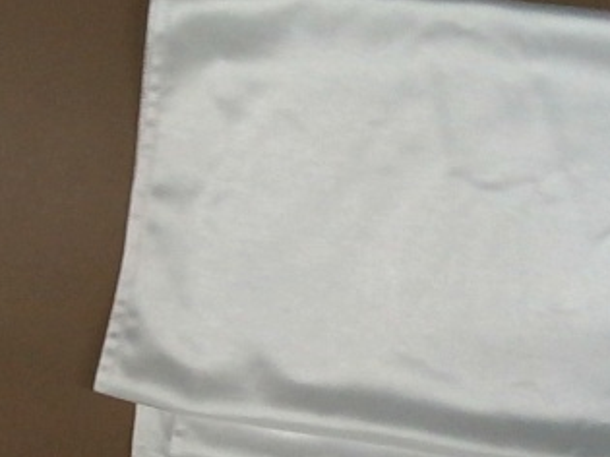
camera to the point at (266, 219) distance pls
Approximately 543 millimeters

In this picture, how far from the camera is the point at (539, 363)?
Approximately 539 millimeters

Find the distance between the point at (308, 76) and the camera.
Approximately 545 millimeters

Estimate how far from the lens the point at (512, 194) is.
Approximately 546 millimeters

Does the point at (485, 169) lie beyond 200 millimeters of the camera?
Yes

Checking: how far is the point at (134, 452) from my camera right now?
Approximately 539 millimeters

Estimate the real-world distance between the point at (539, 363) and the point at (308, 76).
Approximately 262 millimeters

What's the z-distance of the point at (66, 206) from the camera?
Approximately 547 millimeters

